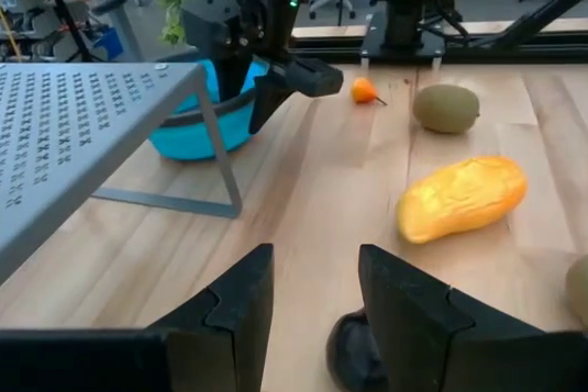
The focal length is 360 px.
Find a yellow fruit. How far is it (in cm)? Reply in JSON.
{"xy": [457, 201], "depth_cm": 28.1}
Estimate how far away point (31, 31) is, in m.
2.419
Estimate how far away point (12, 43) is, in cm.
246.0
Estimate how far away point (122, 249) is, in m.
0.350
